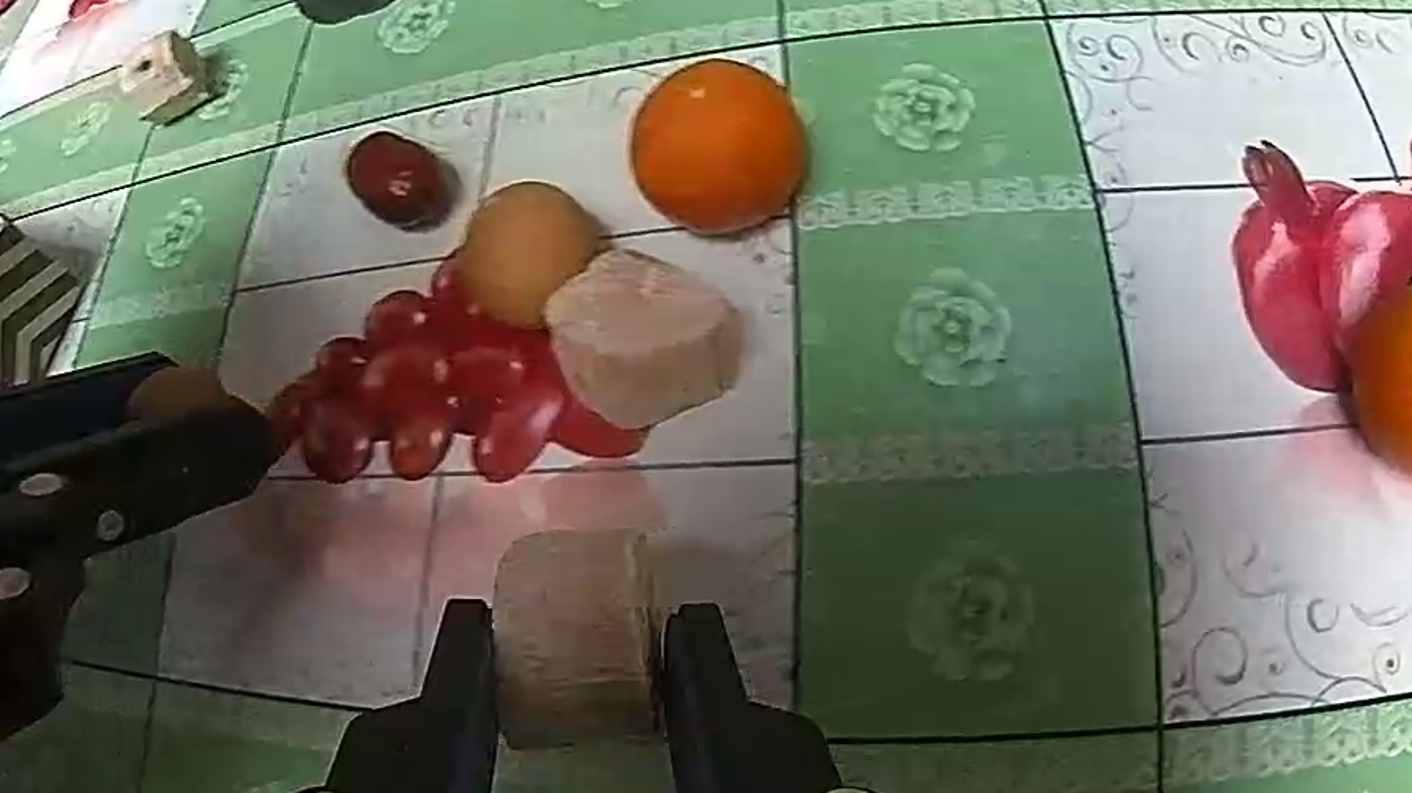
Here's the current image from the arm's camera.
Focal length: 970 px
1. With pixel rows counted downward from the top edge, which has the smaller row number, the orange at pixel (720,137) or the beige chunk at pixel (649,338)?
the orange
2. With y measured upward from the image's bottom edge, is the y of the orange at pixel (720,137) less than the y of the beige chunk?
no
